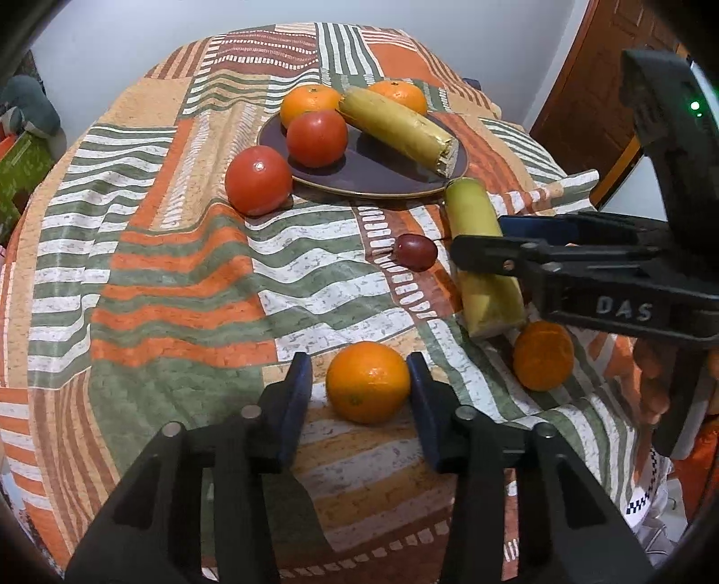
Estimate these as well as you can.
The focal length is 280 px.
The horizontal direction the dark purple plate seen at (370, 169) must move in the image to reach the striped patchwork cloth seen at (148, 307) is left.
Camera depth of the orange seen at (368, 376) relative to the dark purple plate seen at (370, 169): closer.
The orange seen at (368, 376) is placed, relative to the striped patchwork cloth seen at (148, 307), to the right in this shot.
